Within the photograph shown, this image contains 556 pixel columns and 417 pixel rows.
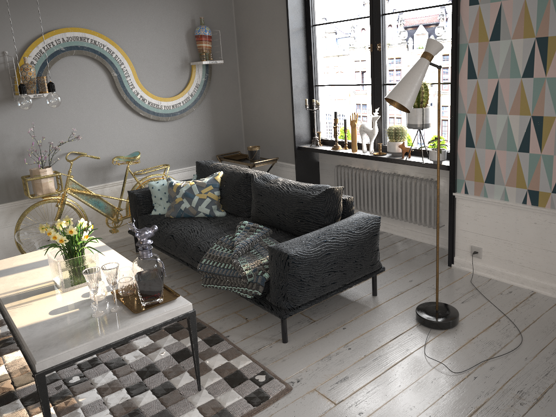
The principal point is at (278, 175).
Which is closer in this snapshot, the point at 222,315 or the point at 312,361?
the point at 312,361

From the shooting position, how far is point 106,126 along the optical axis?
4.67m

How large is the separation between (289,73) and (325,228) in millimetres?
2292

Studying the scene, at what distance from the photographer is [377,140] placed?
4441mm

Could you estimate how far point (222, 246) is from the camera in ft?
10.9

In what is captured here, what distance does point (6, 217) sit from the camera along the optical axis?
422 centimetres

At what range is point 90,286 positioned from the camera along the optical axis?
2.24m

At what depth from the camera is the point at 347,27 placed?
44143 millimetres

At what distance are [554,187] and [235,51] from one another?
3619 mm

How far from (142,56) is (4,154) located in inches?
61.8

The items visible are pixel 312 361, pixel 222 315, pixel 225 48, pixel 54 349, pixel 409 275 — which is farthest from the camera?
pixel 225 48

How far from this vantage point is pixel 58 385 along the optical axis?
256cm

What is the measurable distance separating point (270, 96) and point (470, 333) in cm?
318

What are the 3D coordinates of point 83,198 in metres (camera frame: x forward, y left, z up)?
(4.43, 1.80, -0.22)

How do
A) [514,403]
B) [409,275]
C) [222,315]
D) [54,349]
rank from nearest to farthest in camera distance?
[54,349] < [514,403] < [222,315] < [409,275]

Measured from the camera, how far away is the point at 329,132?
159 feet

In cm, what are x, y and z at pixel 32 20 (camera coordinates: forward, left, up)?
(415, 212, 134)

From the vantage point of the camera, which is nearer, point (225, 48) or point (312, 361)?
point (312, 361)

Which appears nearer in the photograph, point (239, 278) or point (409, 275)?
point (239, 278)

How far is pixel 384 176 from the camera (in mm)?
4416

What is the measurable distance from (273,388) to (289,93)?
124 inches

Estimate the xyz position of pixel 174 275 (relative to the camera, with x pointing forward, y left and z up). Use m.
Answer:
(3.92, 0.85, -0.82)

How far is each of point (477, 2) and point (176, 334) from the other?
2.94 m
